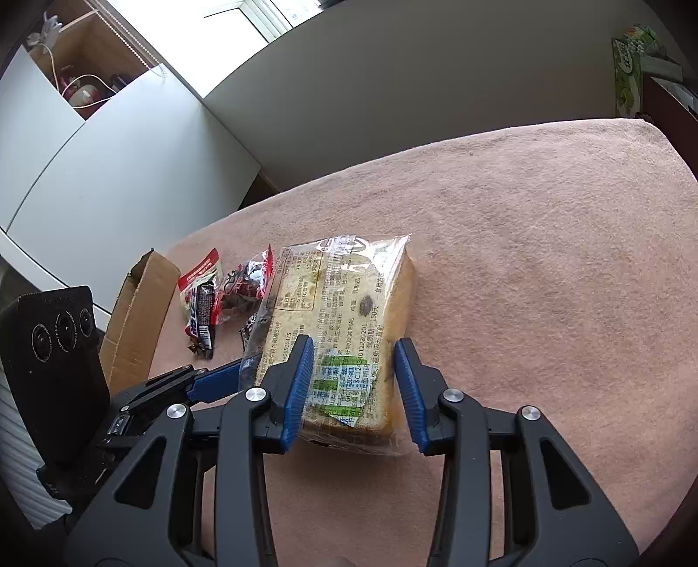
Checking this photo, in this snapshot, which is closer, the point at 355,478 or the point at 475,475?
the point at 475,475

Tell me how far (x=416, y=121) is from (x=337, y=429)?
2.204 ft

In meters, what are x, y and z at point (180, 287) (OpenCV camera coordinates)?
(-0.224, 0.015, 0.303)

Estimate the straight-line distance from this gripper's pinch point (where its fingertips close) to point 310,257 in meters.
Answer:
0.056

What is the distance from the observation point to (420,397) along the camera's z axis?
2.97 inches

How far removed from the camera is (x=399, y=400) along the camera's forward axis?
107mm

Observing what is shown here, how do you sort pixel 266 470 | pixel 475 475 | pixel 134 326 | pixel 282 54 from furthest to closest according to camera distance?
1. pixel 282 54
2. pixel 134 326
3. pixel 266 470
4. pixel 475 475

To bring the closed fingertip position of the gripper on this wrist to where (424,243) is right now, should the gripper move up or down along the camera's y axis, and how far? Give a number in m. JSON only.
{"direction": "up", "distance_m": 0.058}

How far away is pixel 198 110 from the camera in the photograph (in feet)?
1.883

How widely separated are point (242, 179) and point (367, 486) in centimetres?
80.8

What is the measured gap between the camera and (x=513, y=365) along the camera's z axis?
0.108m

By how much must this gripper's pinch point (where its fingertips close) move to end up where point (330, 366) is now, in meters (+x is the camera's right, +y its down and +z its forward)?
(-0.010, 0.004, -0.013)

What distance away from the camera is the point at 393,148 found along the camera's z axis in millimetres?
658

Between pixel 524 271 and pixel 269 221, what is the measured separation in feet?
0.841

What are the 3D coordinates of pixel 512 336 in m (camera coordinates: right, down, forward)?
(0.082, 0.030, 0.115)

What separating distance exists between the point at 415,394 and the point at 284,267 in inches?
4.31

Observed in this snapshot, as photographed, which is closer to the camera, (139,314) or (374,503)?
(374,503)

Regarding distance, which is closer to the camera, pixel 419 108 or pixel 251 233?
pixel 251 233

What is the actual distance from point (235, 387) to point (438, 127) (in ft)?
2.225

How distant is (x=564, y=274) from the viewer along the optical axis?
113 millimetres

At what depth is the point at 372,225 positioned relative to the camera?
0.675 ft

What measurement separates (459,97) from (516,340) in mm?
606

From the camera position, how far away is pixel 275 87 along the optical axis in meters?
0.541

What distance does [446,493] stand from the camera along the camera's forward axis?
4.4 cm

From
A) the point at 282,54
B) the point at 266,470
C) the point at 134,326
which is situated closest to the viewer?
the point at 266,470

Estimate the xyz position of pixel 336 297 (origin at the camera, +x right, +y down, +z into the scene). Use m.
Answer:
(-0.007, 0.011, 0.130)

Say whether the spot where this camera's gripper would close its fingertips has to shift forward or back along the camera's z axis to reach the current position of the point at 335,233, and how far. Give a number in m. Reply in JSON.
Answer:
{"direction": "forward", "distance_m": 0.094}
